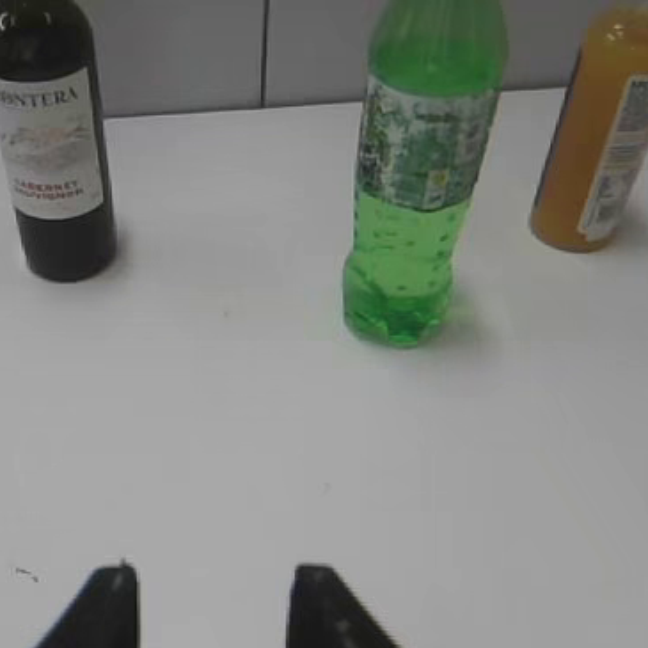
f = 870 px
[request] Could you tell me the side and height adjustment to line the gripper up with the dark bottle at pixel (38, 45)? Answer in meters. Format: JSON Count left and up as positive.
[reply] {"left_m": 0.086, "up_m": 0.087}
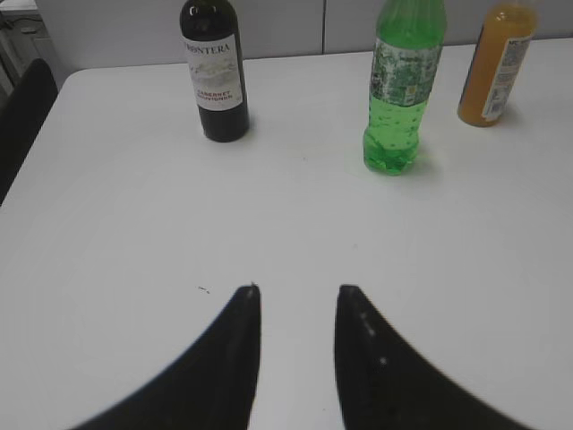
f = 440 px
[request] Could you tell me the side and height adjustment to line the gripper up with the green sprite bottle at pixel (410, 26)? Answer in meters. Format: JSON Positive means left and up.
[reply] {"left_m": -0.100, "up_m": 0.081}
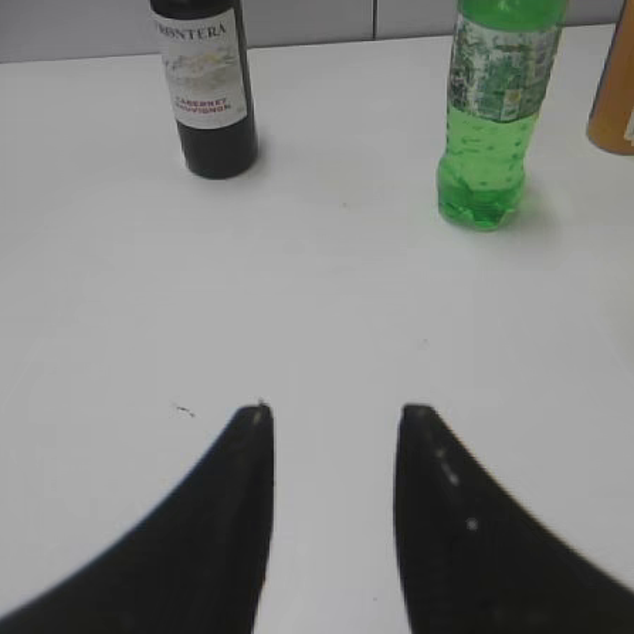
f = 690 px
[request] Could you tell me the side and height adjustment to line the gripper up with the white label at pixel (200, 51)? Answer in meters. Format: JSON Positive means left and up.
[reply] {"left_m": 0.086, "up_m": 0.048}
